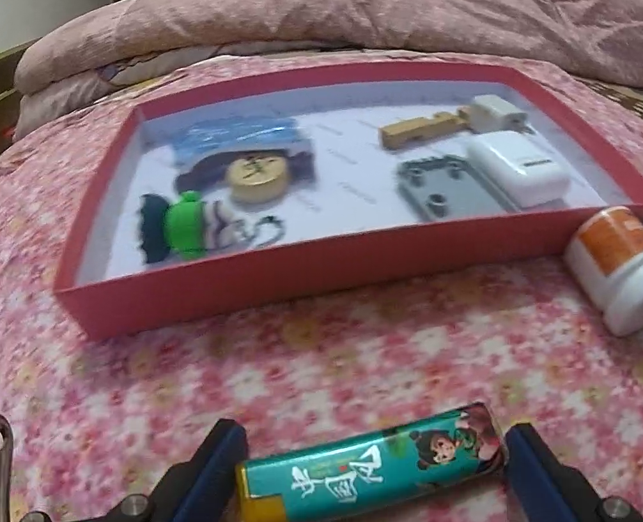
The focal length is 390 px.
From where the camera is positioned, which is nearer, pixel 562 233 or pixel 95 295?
pixel 95 295

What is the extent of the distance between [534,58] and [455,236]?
627 millimetres

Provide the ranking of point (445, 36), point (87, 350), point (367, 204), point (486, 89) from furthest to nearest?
point (445, 36) > point (486, 89) > point (367, 204) > point (87, 350)

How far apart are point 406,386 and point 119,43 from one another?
2.562ft

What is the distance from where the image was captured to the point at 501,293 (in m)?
0.149

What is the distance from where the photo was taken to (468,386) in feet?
0.400

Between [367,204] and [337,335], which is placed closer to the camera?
[337,335]

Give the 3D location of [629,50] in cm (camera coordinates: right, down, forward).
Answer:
(55.3, -43.9, 49.2)

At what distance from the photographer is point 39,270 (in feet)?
0.584

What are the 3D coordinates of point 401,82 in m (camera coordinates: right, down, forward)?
(0.054, -0.133, 0.264)

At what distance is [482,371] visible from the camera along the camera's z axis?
0.125 metres

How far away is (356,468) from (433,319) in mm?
67

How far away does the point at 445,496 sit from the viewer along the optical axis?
9.8 cm

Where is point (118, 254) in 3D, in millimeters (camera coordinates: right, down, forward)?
(-102, -7, 178)

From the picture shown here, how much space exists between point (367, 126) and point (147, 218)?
15.0 cm

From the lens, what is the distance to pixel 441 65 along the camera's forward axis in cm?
25.7

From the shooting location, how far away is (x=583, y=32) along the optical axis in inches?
20.73

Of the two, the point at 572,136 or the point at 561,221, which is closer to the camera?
the point at 561,221

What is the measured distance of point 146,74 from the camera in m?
0.638

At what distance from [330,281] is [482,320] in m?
0.060

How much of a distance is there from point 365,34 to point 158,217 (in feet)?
2.010

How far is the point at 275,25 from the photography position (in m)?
0.605

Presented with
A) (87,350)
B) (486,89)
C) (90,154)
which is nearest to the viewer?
(87,350)
